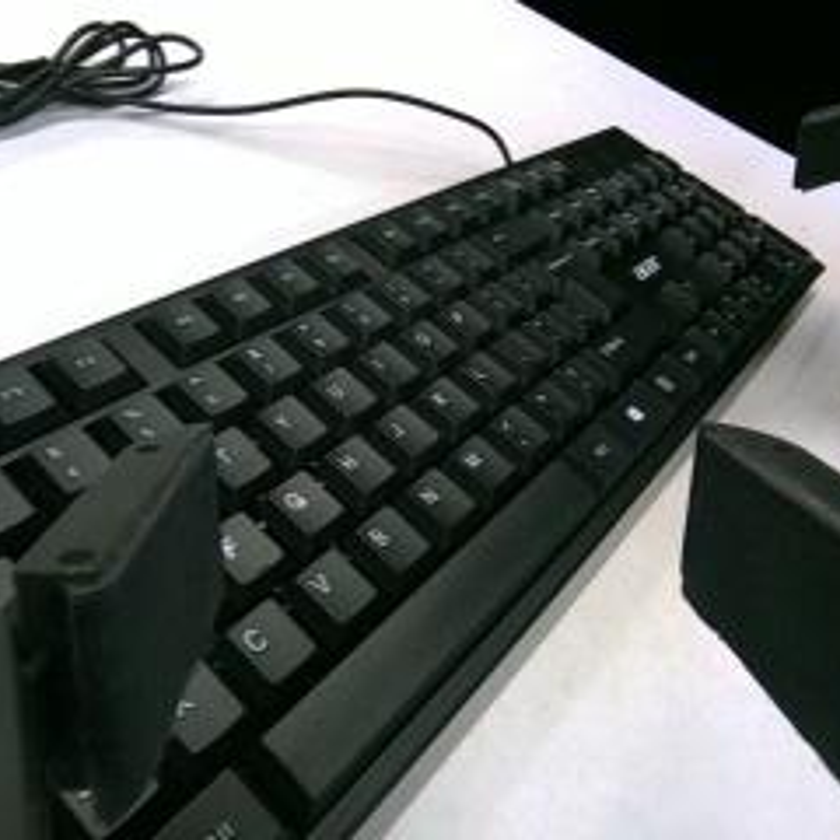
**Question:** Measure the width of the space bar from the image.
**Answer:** 0.7 inches

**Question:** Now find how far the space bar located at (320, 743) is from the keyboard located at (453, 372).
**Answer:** 4.4 inches

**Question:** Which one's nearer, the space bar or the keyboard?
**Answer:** the space bar

